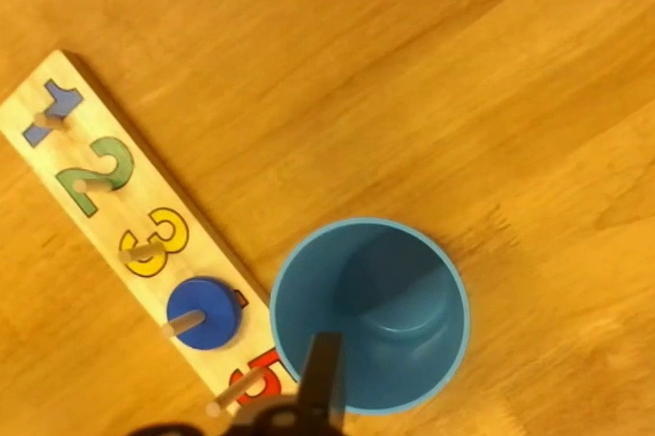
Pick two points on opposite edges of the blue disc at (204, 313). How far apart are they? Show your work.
Real size ≈ 3.9 cm
Edges: (168, 303), (240, 323)
Size in the image = sqrt((240 - 168)^2 + (323 - 303)^2) = 75 px
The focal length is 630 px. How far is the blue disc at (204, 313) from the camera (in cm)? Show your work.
Depth = focal length * real size / size in the image = 630 * 3.9 / 75 = 32.8 cm
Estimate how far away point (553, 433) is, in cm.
32.7
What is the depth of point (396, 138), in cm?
31.4
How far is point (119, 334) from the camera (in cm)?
35.5
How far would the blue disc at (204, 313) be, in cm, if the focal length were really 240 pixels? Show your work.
Depth = focal length * real size / size in the image = 240 * 3.9 / 75 = 12.5 cm
